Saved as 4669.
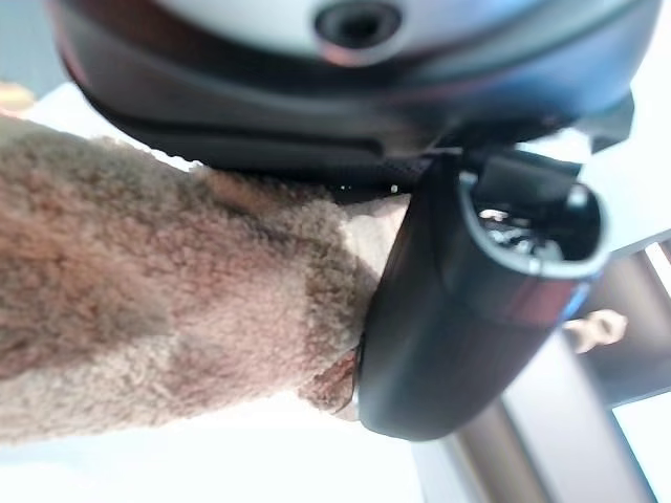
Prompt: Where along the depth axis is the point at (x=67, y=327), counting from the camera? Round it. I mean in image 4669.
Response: 0.07 m.

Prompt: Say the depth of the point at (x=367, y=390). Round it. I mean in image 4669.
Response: 0.07 m.

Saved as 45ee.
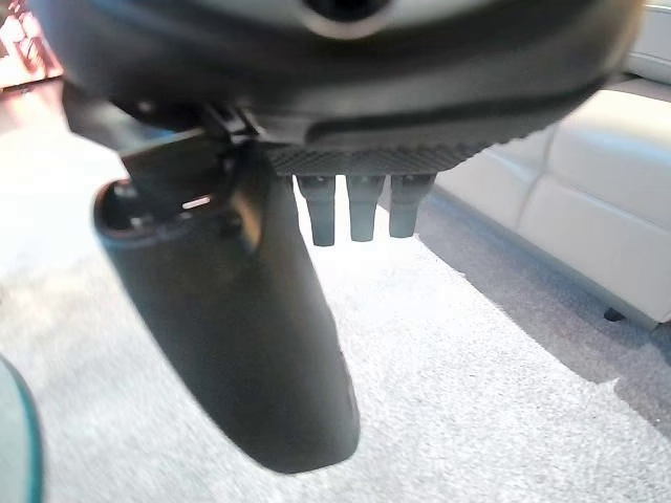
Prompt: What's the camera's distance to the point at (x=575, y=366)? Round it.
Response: 0.54 m.

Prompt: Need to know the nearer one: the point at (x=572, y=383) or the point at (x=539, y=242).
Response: The point at (x=572, y=383).

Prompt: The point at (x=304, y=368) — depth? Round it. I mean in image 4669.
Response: 0.07 m.

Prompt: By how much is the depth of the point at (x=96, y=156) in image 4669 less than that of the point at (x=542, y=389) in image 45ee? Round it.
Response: 0.45 m.

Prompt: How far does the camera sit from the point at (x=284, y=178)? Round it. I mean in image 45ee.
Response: 0.07 m.

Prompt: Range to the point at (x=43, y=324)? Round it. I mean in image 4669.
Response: 0.07 m.

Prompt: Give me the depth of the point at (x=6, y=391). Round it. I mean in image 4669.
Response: 0.06 m.

